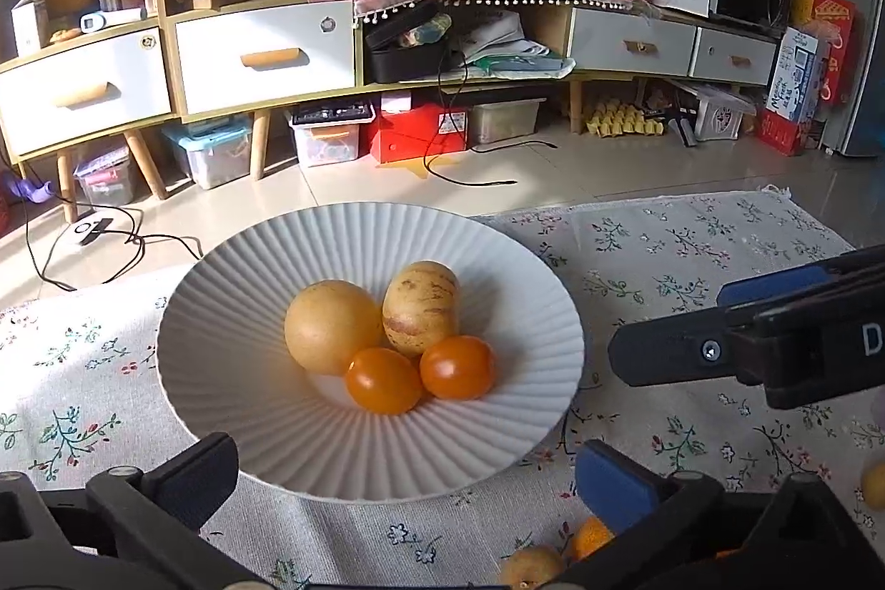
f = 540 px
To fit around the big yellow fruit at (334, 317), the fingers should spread 48 mm.
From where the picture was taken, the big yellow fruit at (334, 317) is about 251 mm away.
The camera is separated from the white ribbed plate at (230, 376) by 241 mm.
